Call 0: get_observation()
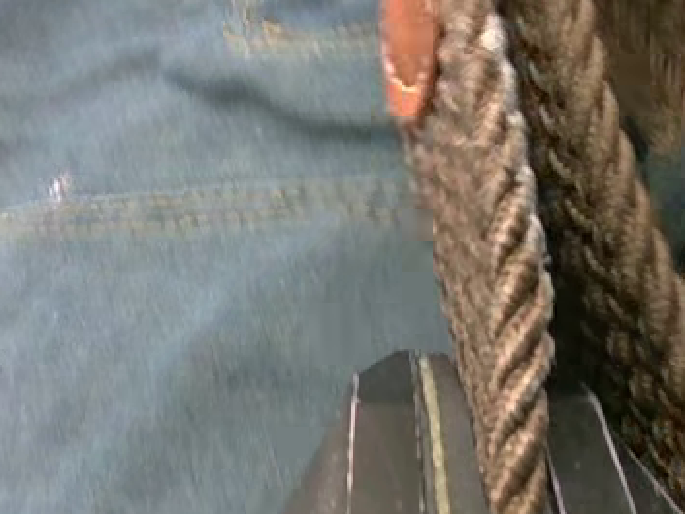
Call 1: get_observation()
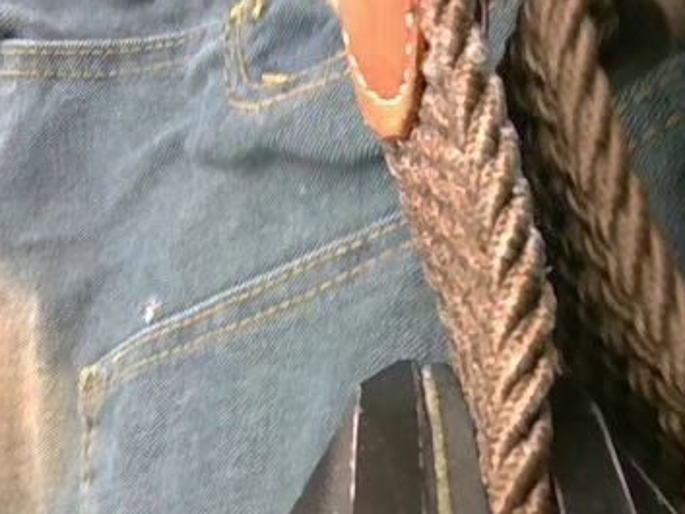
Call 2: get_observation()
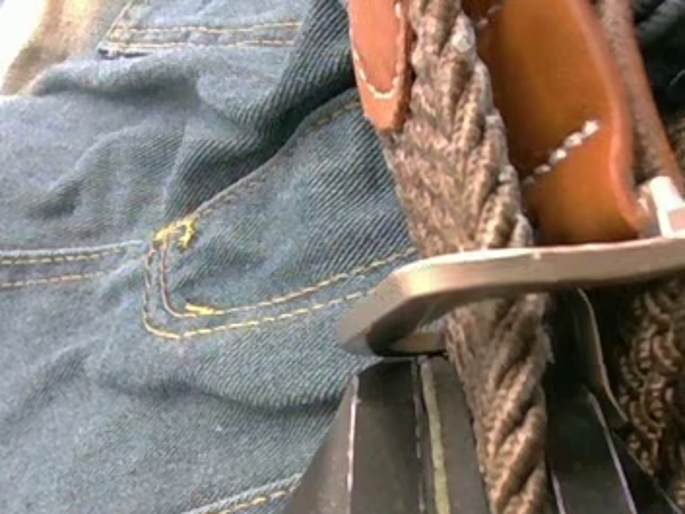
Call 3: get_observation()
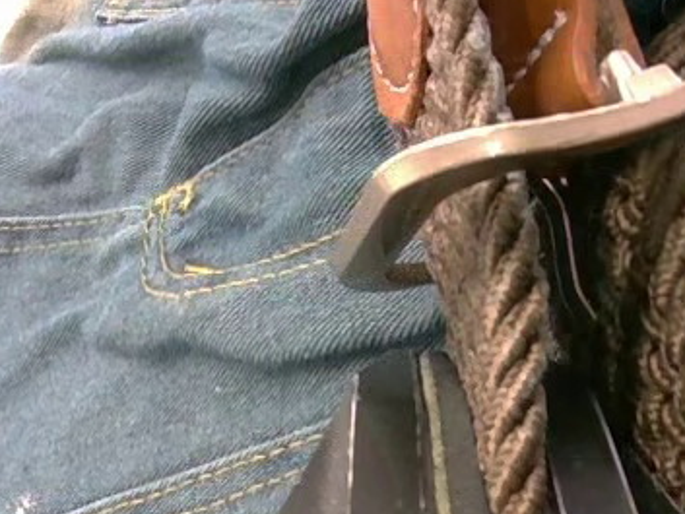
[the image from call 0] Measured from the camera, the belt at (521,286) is 6.3 centimetres away.
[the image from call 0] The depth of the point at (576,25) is 7.4 centimetres.
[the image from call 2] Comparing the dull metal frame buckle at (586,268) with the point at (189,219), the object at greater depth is the point at (189,219).
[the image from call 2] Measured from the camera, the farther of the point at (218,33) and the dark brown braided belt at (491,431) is the point at (218,33).
